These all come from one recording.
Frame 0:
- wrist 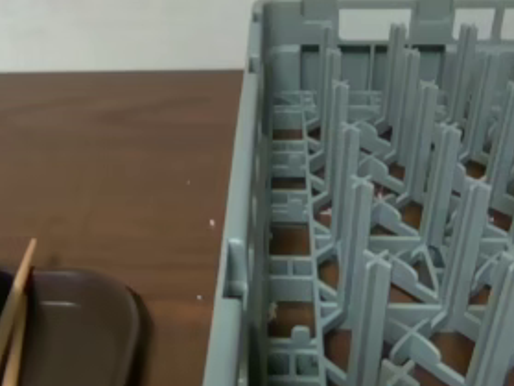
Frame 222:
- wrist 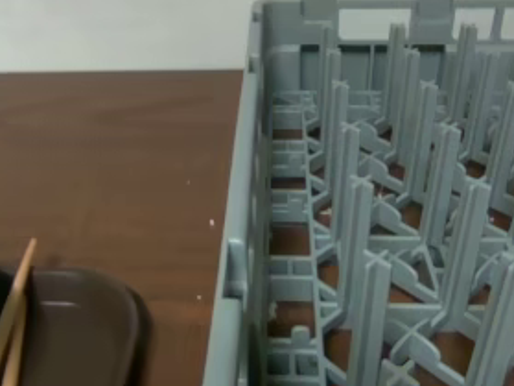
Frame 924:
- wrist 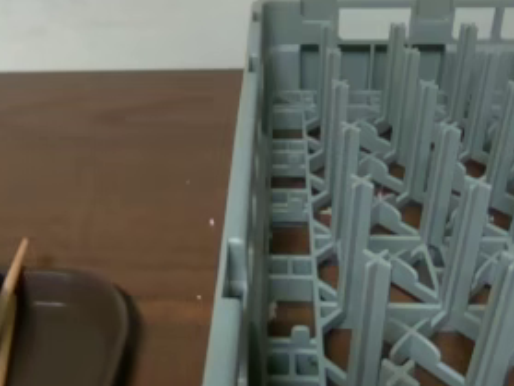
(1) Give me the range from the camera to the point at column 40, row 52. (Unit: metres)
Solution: Depth: 0.604 m.
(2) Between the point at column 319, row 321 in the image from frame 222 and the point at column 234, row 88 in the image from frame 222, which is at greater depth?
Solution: That would be the point at column 234, row 88 in the image from frame 222.
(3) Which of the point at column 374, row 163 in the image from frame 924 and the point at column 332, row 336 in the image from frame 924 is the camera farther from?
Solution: That would be the point at column 374, row 163 in the image from frame 924.
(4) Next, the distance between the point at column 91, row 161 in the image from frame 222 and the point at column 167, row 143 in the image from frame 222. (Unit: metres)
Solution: Looks like 0.063 m.
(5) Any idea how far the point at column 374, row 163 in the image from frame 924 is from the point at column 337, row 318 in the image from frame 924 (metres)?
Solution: Just about 0.152 m.
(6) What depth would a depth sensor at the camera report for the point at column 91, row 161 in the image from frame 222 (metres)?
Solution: The depth is 0.467 m.
